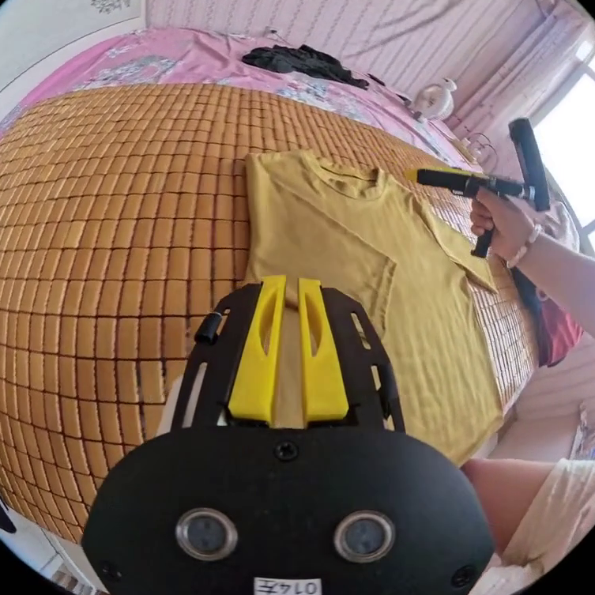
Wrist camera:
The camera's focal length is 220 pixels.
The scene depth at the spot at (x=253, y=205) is 28.4 cm.
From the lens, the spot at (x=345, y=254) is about 31.5 cm away.
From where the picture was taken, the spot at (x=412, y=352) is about 29.9 cm away.
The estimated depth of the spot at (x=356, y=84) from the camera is 73.0 cm.
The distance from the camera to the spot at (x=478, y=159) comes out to 96.8 cm.
